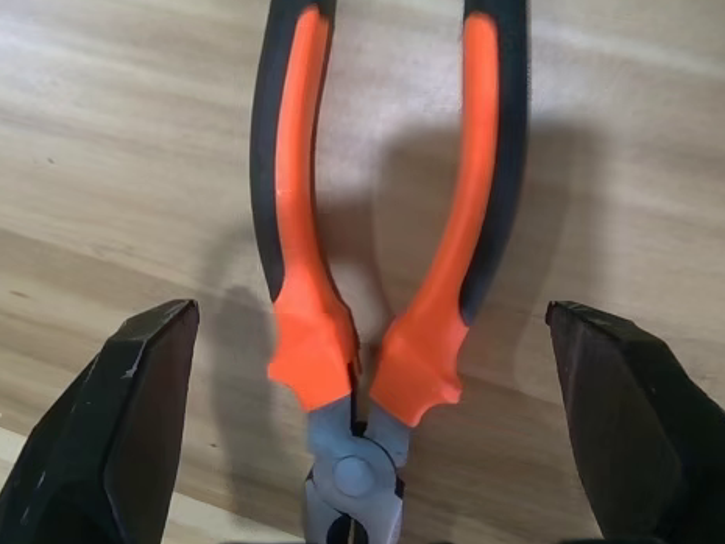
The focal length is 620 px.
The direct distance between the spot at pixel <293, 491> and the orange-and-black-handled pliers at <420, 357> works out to 5.6 cm.
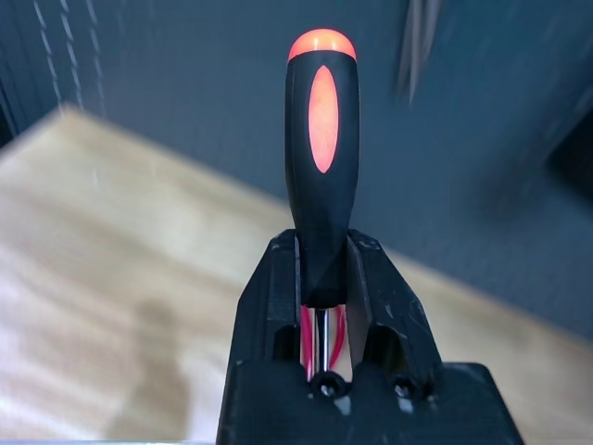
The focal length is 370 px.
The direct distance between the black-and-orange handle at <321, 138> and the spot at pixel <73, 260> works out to 25.8 cm.
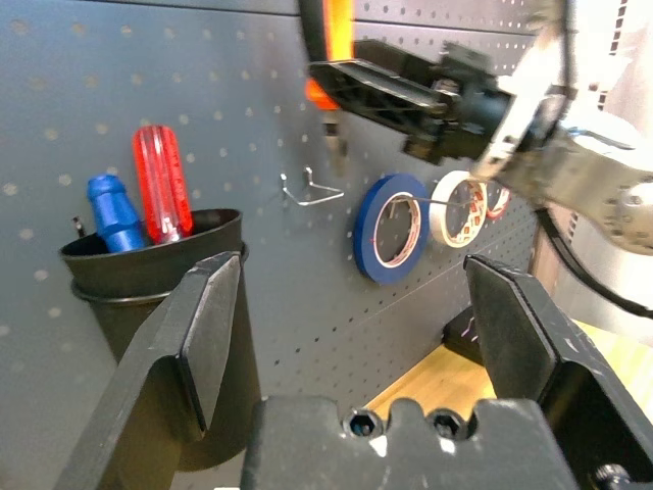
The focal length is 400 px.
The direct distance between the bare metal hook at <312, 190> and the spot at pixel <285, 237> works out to 4.7 cm.
